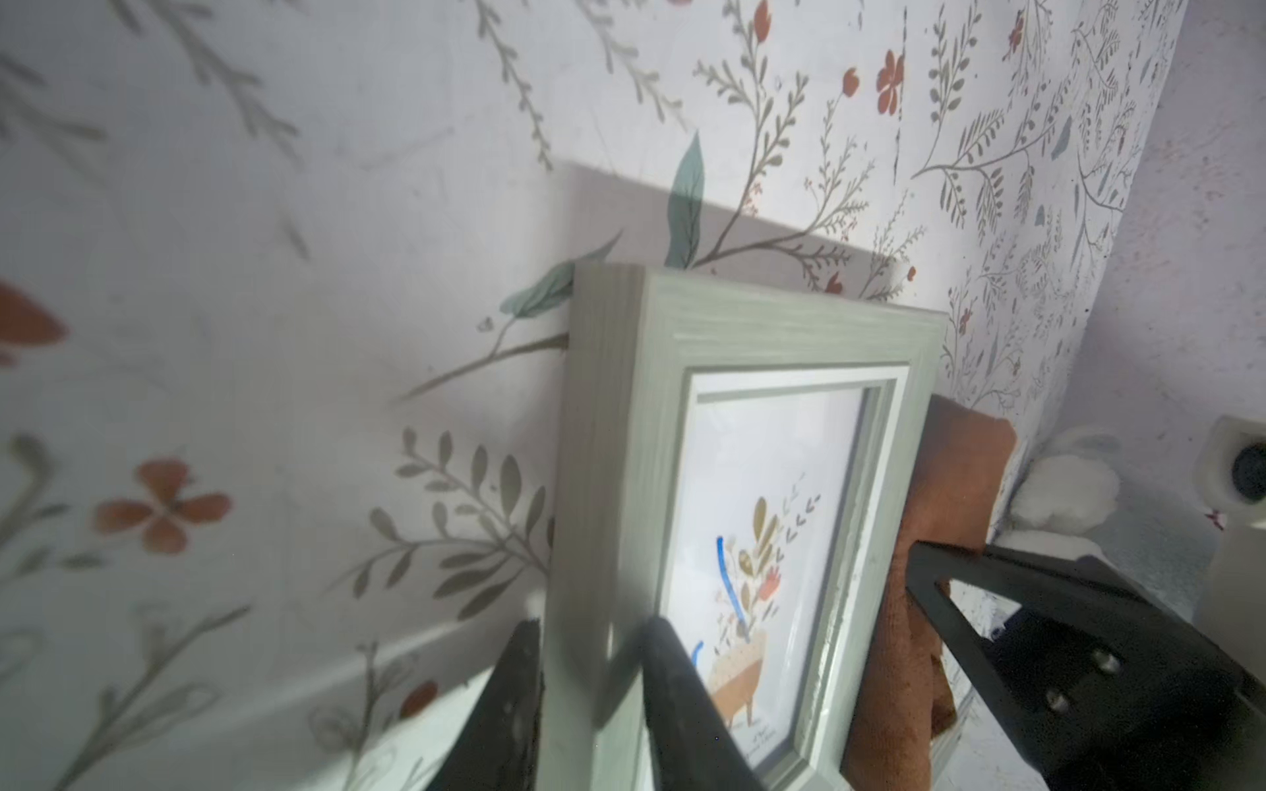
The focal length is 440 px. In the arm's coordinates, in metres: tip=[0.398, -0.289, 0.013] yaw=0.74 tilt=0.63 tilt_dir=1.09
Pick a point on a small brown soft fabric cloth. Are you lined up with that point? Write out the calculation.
Small brown soft fabric cloth: at (903, 715)
Where the gripper would land, going straight down: (603, 641)
Offset right in the picture ≈ 0.134 m
Offset up in the picture ≈ -0.091 m
Picture right, in the arm's axes = (cos(yaw), sin(yaw)) = (cos(0.74), sin(0.74)) = (0.738, 0.674)
Picture up, in the arm's axes = (-sin(yaw), cos(yaw)) = (-0.674, 0.738)
Move = offset right × picture right + offset up × picture up = 0.134 × (0.738, 0.674) + (-0.091) × (-0.674, 0.738) = (0.160, 0.023) m
Target = tip + move = (0.398, -0.289) + (0.160, 0.023) = (0.558, -0.266) m
Length of the move = √(0.160² + 0.023²) = 0.162 m
Lined up (within 0.02 m)? 0.162 ≥ 0.02, so no
